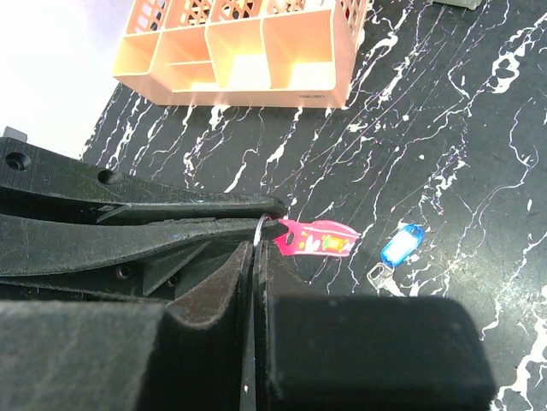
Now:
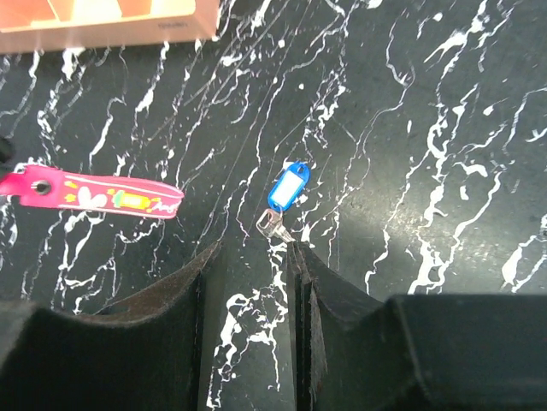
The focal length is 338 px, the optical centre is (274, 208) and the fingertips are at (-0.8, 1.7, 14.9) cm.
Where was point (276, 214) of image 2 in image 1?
[388, 268]
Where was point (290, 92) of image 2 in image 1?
[410, 161]
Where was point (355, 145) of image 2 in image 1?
[471, 215]
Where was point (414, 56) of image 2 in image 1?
[538, 141]
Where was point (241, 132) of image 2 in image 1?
[361, 190]
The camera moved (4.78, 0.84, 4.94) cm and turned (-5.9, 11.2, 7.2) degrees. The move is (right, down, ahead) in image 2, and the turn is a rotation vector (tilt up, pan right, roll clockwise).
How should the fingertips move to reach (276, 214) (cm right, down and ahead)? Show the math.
In image 1: (388, 268)
Lens distortion: small
Corrected for the turn = (388, 268) rotated by (5.9, -11.2, -7.2) degrees = (321, 221)
Parallax in x = 321 − 276 = 45 px
Pixels from centre = 321 − 274 = 47 px
Depth = (focal length × move right − pixels from centre × move ahead) / parallax = (338 × 4.78 − 47 × 4.94) / 45 = (1615.64 − 232.18) / 45 = 1383.46 / 45 = 30.7 cm
Right of the camera = (x − centre x) × depth / focal length = (276 − 274) × 30.7 / 338 = 0.2 cm
Down from the camera = (y − centre y) × depth / focal length = (214 − 208) × 30.7 / 338 = 0.5 cm
From the fingertips = (right, down, depth) − fingertips = (0.2, 0.5, 30.7) − (-0.8, 1.7, 14.9) = (1.0, -1.2, 15.8) cm
Would closing now pinch that exact spot? no
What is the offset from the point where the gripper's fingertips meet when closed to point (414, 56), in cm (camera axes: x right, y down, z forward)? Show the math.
In image 1: (538, 141)
Lens distortion: small
Corrected for the turn = (538, 141) rotated by (5.9, -11.2, -7.2) degrees = (439, 88)
Parallax in y = 88 − 56 = 32 px
Pixels from centre = 88 − 208 = -120 px
Depth = (focal length × move down − pixels from centre × move ahead) / parallax = (338 × 0.84 − (-120) × 4.94) / 32 = (283.92 − (-592.8)) / 32 = 876.72 / 32 = 27.4 cm
Right of the camera ≈ 11.5 cm
Down from the camera ≈ -12.4 cm
From the fingertips = (right, down, depth) − fingertips = (11.5, -12.4, 27.4) − (-0.8, 1.7, 14.9) = (12.3, -14.1, 12.5) cm
Would closing now pinch that exact spot? no
